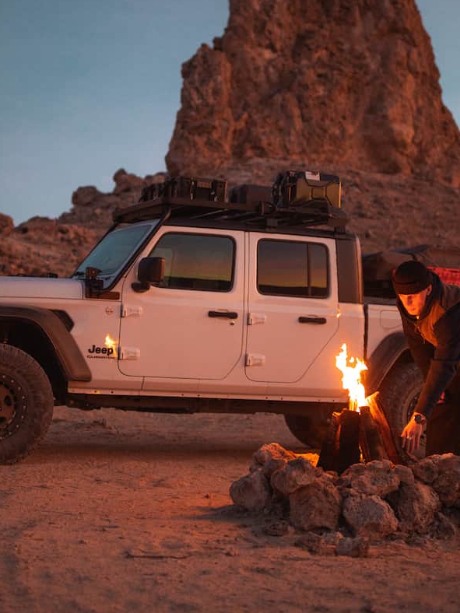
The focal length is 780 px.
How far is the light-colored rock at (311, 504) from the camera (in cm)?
441.0
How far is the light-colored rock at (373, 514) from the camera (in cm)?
425.4
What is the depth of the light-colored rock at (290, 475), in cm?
449.2
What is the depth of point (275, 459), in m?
5.008
